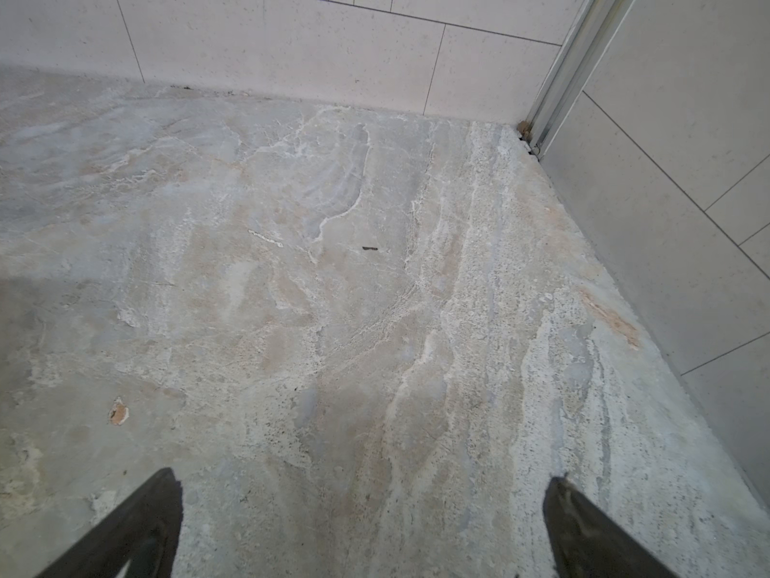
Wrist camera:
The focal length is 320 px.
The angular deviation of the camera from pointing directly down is 40 deg.
